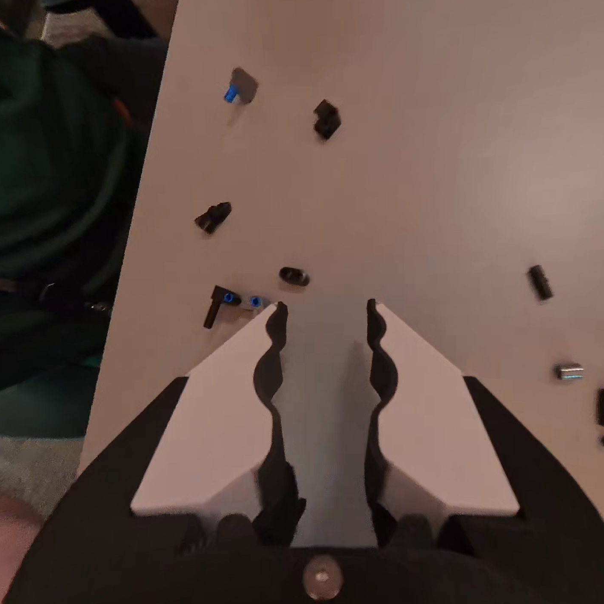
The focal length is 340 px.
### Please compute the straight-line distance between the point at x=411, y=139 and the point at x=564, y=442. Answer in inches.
6.6

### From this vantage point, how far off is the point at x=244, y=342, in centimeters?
10.6

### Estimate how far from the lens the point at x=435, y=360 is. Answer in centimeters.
9.5

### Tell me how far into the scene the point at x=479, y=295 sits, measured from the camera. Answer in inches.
6.4

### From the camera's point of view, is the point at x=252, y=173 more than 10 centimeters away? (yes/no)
Yes.

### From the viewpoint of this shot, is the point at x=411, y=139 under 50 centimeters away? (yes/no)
Yes.

